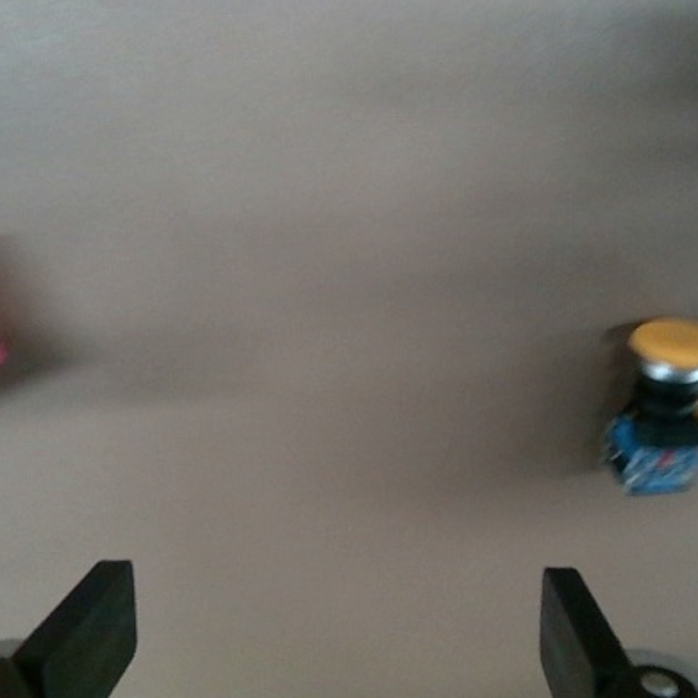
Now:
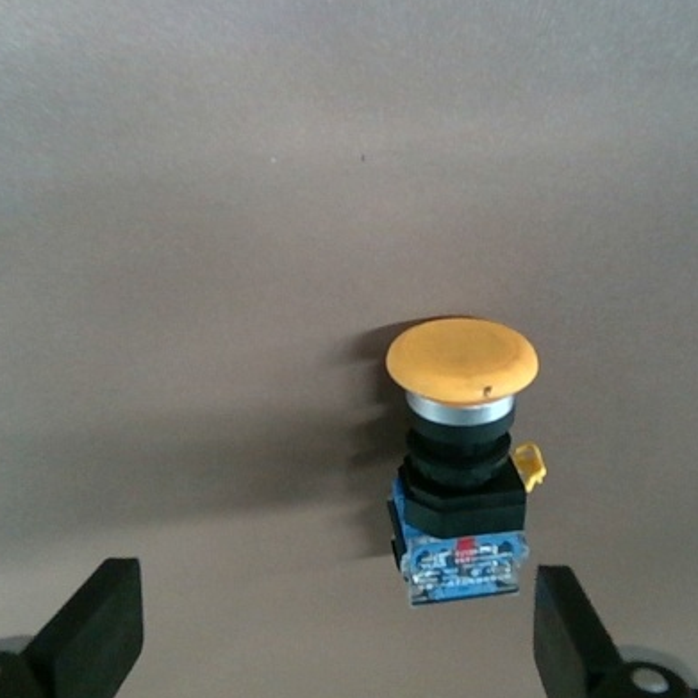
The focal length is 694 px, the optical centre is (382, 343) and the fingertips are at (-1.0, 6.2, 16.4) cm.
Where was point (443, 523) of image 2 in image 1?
[656, 441]
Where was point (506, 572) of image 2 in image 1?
[685, 477]
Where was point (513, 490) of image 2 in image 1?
out of view
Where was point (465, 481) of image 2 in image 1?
[672, 416]
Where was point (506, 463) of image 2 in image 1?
[695, 407]
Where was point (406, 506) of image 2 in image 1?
[632, 431]
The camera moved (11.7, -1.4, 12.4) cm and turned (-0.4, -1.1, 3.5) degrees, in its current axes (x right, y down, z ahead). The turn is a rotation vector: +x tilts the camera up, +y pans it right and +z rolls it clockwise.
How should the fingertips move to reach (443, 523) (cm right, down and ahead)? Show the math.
Match in image 1: (656, 441)
Lens distortion: small
Corrected for the turn = (656, 441) rotated by (0.4, 1.1, -3.5) degrees = (677, 419)
Shift in x = 677 − 443 = 234 px
Pixels from centre = 677 − 382 = 295 px
Depth = (focal length × move right − pixels from centre × move ahead) / shift = (694 × 11.7 − 295 × 12.4) / 234 = (8119.8 − 3658) / 234 = 4461.8 / 234 = 19.1 cm
Right of the camera = (x − centre x) × depth / focal length = (443 − 382) × 19.1 / 694 = 1.7 cm
Down from the camera = (y − centre y) × depth / focal length = (523 − 343) × 19.1 / 694 = 5.0 cm
From the fingertips = (right, down, depth) − fingertips = (1.7, 5.0, 19.1) − (-1.0, 6.2, 16.4) = (2.7, -1.2, 2.7) cm
If I closed now, would that point be between the fingertips? no
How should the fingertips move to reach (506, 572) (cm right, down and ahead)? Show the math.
Match in image 1: (685, 477)
Lens distortion: small
Corrected for the turn = (685, 477) rotated by (0.4, 1.1, -3.5) degrees = (708, 454)
Shift in x = 708 − 506 = 202 px
Pixels from centre = 708 − 382 = 326 px
Depth = (focal length × move right − pixels from centre × move ahead) / shift = (694 × 11.7 − 326 × 12.4) / 202 = (8119.8 − 4042.4) / 202 = 4077.4 / 202 = 20.2 cm
Right of the camera = (x − centre x) × depth / focal length = (506 − 382) × 20.2 / 694 = 3.6 cm
Down from the camera = (y − centre y) × depth / focal length = (572 − 343) × 20.2 / 694 = 6.7 cm
From the fingertips = (right, down, depth) − fingertips = (3.6, 6.7, 20.2) − (-1.0, 6.2, 16.4) = (4.6, 0.5, 3.8) cm
If I closed now, would that point be between the fingertips? no
